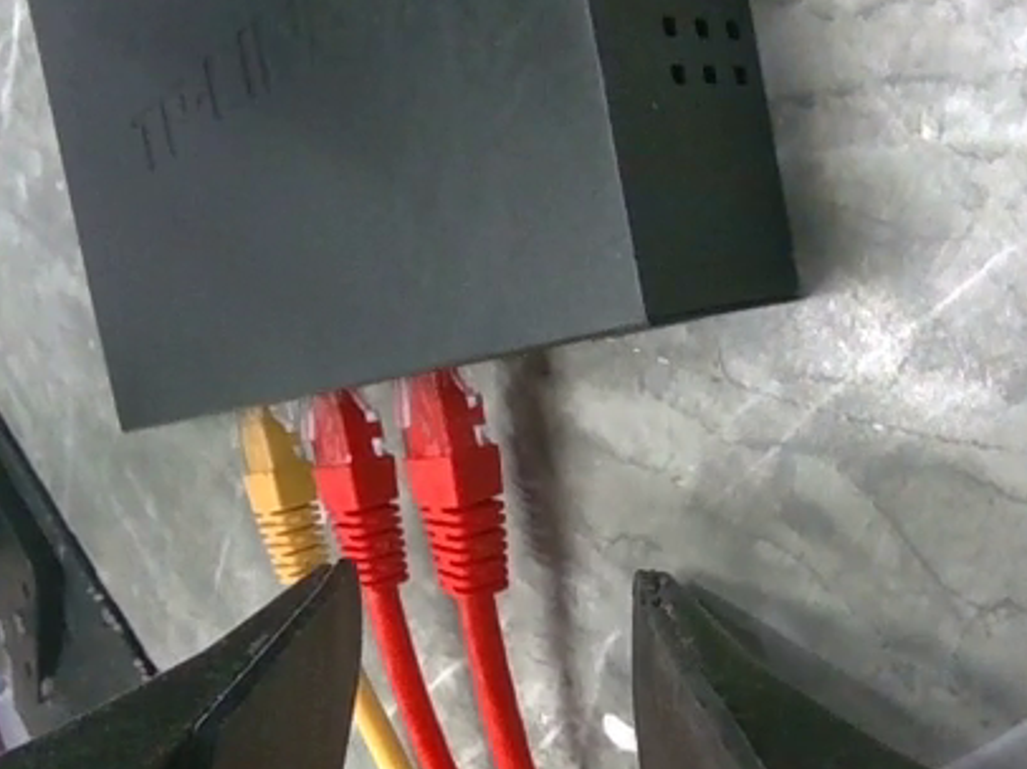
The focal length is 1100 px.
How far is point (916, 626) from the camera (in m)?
0.122
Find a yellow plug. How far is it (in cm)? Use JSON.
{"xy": [279, 471], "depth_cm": 20.1}
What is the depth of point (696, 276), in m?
0.114
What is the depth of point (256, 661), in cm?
10.6
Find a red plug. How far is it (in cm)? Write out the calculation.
Location: (456, 476)
Edge pixels: (412, 491), (502, 476)
Span in pixels = √((502 - 412)² + (491 - 476)²) = 91 px
True span ≈ 1.4 cm
Depth = focal length × true span / span in pixels = 1100 × 1.4 / 91 = 16.9 cm
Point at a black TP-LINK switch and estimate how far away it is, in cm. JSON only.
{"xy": [405, 54], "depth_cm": 13.0}
